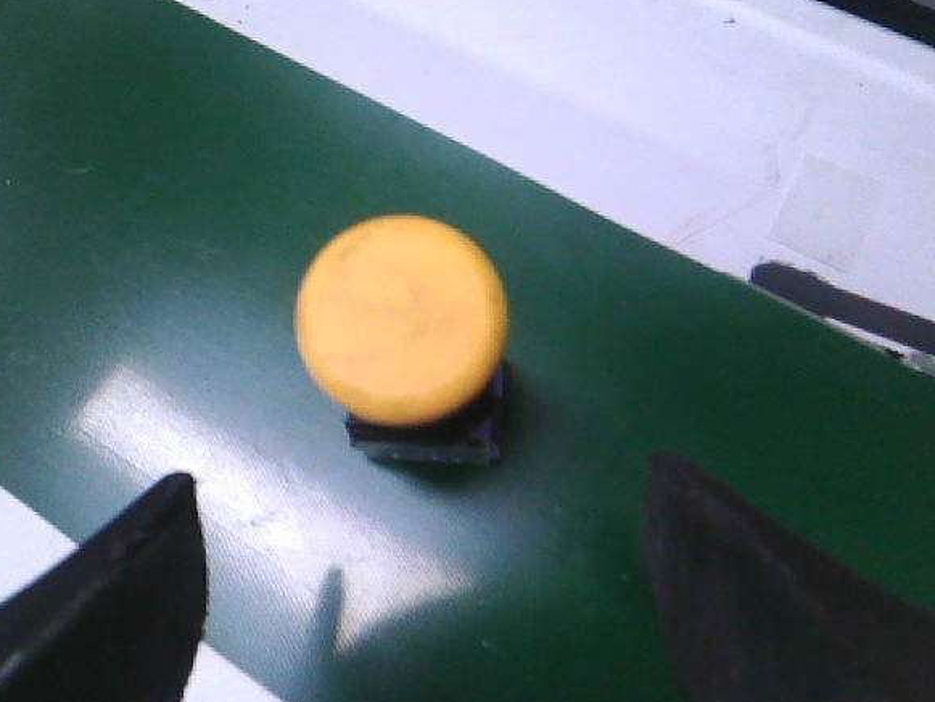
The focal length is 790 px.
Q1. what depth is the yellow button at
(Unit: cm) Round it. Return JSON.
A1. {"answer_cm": 15}

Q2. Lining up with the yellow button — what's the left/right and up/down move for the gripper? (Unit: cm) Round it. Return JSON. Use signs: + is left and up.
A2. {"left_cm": 1, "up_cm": 2}

